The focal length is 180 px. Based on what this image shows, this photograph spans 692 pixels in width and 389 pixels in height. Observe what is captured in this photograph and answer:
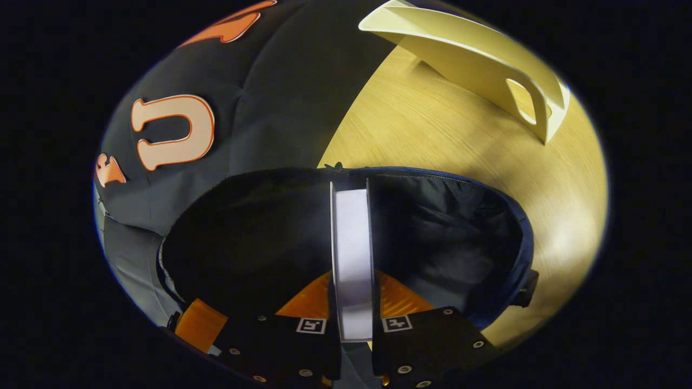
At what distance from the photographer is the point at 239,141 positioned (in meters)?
0.41

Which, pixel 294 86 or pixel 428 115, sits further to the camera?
pixel 294 86

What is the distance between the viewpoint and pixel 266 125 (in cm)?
40.1

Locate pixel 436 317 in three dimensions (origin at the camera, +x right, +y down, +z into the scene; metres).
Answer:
(0.045, 0.068, 0.058)

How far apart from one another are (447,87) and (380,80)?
8.89 inches

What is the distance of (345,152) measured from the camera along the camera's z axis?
499mm

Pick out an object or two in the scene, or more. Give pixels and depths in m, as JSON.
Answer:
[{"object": "bare wooden table", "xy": [432, 130], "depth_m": 0.257}, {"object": "white book", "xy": [351, 243], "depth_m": 0.140}]

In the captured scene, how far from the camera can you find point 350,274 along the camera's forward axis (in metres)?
0.13

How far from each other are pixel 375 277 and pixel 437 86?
1.192 feet

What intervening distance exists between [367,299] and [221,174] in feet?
1.97

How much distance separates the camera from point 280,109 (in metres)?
0.38

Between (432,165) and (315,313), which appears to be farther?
(432,165)

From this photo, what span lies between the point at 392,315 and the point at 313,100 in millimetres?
527

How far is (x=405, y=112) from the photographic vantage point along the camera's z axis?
0.31 metres

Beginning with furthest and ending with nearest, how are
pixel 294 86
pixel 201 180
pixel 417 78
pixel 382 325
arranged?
pixel 201 180
pixel 294 86
pixel 417 78
pixel 382 325

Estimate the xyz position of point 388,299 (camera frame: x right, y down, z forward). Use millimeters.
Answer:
(26, 72, 91)

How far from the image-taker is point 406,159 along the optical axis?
1.013 feet

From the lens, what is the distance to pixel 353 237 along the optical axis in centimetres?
14.2
